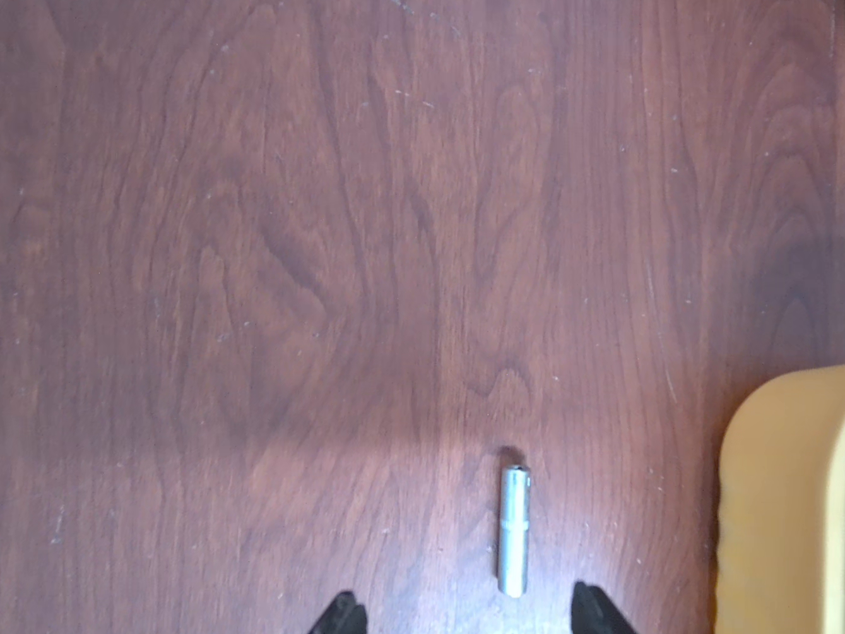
Test item: indicate whether the slender silver metal socket at (517,480) is located left or right of the gripper. right
If I'm looking through this camera, how far away is the slender silver metal socket at (517,480)? In cm, please. 16.8
